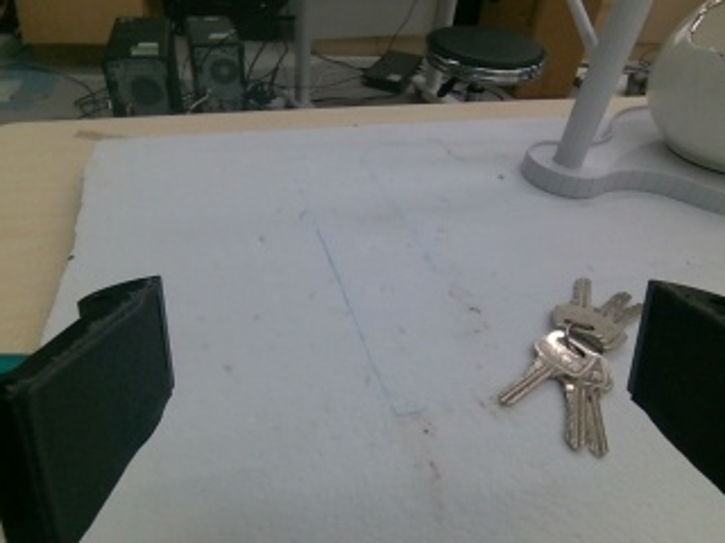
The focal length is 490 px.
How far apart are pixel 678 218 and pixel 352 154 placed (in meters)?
0.226

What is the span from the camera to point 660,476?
0.187m

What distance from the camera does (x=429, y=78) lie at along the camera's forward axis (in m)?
2.163

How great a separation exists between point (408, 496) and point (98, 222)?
217 millimetres

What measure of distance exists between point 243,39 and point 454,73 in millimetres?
1762

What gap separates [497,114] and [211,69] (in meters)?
1.271

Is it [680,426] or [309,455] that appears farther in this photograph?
[309,455]

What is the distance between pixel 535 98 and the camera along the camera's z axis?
232.4 centimetres

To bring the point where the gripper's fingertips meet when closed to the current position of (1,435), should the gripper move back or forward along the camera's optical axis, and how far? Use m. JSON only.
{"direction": "back", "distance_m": 0.060}

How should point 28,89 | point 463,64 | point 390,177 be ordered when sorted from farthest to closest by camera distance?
point 28,89 > point 463,64 > point 390,177

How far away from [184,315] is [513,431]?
150 millimetres

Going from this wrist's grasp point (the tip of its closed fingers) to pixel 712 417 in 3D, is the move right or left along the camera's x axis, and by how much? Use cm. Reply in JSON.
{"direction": "right", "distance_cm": 4.8}

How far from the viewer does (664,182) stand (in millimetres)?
350

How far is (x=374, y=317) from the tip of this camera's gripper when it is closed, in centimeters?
12.2

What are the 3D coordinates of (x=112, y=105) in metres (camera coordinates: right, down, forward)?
(-0.697, -0.464, 1.345)

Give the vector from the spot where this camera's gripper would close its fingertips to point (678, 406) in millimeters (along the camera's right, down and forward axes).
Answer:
(47, 16, -29)

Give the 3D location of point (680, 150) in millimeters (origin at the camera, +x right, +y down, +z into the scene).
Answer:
(233, -89, 363)

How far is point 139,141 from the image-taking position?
0.345 m

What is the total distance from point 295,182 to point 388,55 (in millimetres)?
2311

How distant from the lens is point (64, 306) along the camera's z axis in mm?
222

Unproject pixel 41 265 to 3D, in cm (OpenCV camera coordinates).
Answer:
(-17.9, -0.3, 26.9)

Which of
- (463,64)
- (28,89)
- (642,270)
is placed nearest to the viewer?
(642,270)

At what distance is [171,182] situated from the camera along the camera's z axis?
30.8 centimetres

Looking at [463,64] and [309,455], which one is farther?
[463,64]

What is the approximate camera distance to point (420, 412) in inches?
7.77

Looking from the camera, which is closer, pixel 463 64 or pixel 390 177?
pixel 390 177

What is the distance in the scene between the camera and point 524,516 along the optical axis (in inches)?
6.70
